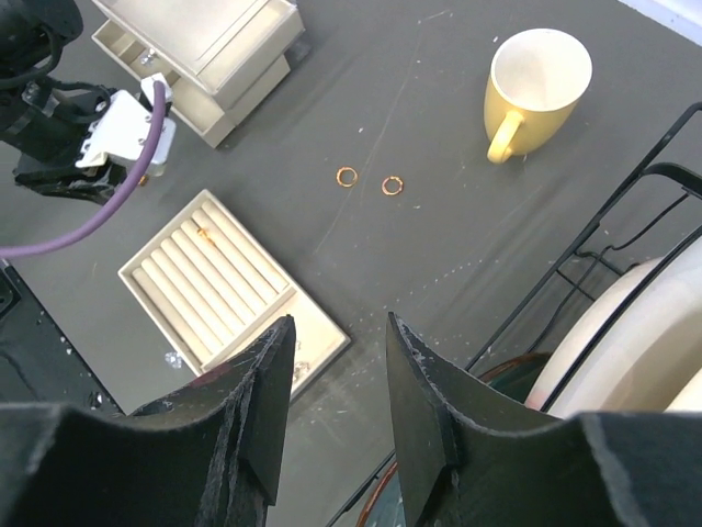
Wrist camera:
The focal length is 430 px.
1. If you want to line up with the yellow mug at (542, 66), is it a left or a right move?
right
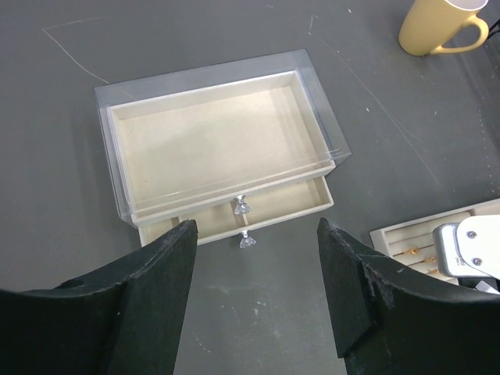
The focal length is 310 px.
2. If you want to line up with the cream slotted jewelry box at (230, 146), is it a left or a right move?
left
